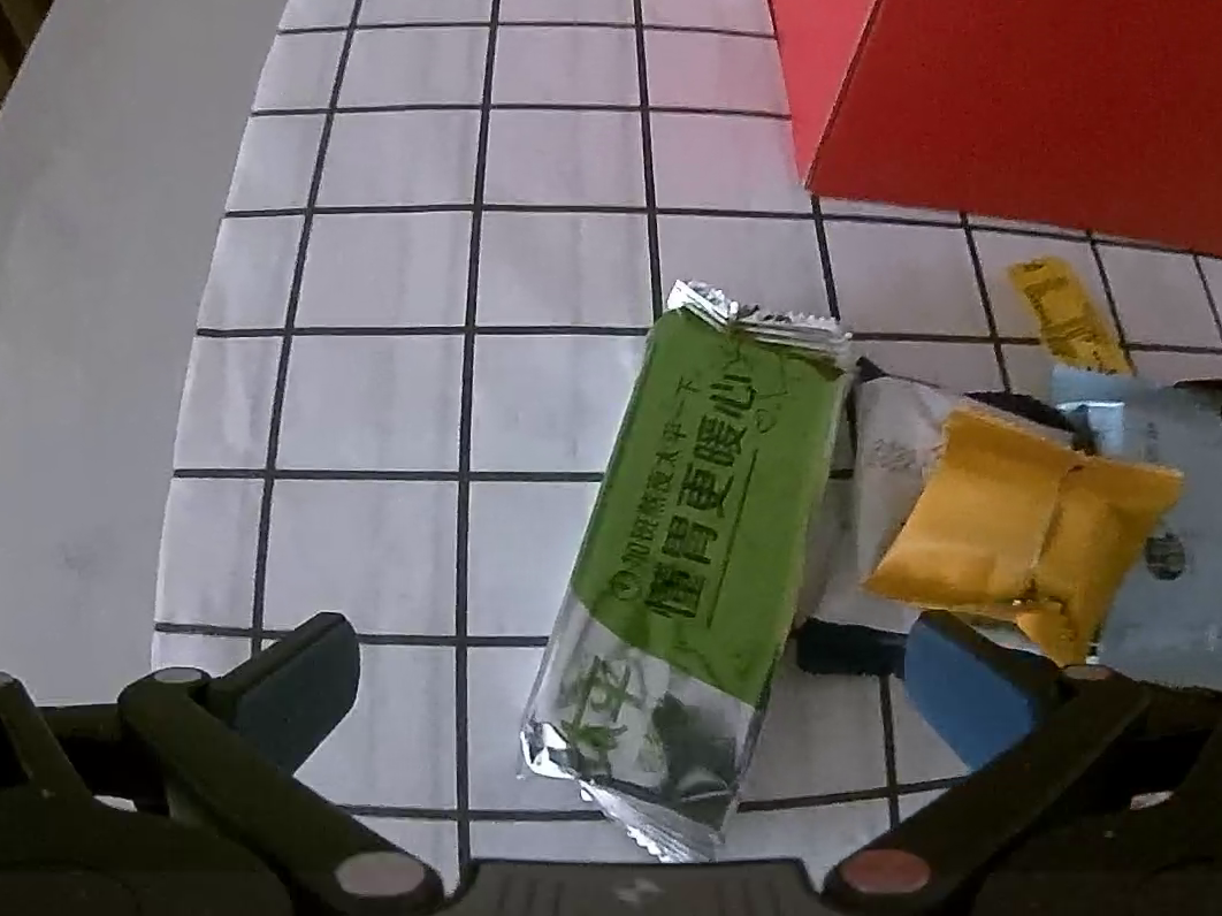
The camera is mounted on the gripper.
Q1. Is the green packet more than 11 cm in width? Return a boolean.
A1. false

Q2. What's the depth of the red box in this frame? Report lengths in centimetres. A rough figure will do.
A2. 18 cm

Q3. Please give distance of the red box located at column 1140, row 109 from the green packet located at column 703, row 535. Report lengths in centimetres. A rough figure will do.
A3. 16 cm

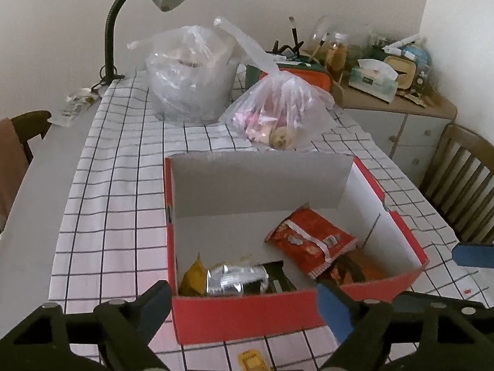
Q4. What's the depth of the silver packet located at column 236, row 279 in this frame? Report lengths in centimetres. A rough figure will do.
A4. 23 cm

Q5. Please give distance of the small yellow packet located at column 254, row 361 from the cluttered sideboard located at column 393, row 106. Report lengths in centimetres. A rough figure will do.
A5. 92 cm

